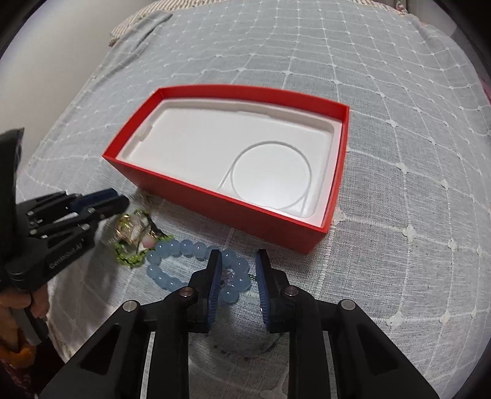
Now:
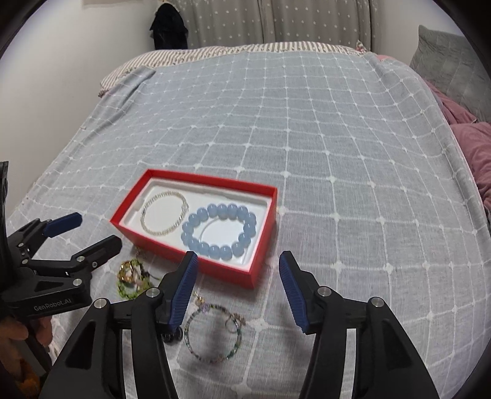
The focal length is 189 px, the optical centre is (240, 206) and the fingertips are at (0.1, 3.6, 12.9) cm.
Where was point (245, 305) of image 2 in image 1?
[294, 279]
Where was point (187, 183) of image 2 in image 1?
[213, 99]
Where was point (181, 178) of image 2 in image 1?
[204, 94]
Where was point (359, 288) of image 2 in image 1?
[427, 265]
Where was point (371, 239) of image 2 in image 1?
[437, 204]
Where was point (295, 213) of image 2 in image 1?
[358, 153]
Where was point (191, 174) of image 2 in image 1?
[218, 86]
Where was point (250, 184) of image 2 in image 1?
[309, 97]
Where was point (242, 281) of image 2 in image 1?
[300, 240]
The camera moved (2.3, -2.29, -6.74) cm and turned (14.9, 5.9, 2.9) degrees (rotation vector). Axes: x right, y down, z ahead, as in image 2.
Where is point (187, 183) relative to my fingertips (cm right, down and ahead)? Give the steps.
In image 1: (213, 99)
Lens distortion: too large to triangulate
Depth by eye ≈ 23.0 cm
Right of the camera ≈ -6.6 cm
Down from the camera ≈ -2.9 cm
From the fingertips = (right, down, depth) - fingertips = (-6.6, -2.9, 23.0) - (0.1, 3.6, 12.9) = (-6.7, -6.5, 10.1) cm
Between the fingers? no
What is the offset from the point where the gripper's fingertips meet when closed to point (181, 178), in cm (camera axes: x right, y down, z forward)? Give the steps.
In image 1: (204, 94)
Lens distortion: too large to triangulate
Depth by eye ≈ 23.2 cm
Right of the camera ≈ -7.5 cm
Down from the camera ≈ -3.6 cm
From the fingertips = (right, down, depth) - fingertips = (-7.5, -3.6, 23.2) - (0.1, 3.6, 12.9) = (-7.6, -7.2, 10.3) cm
Between the fingers? no
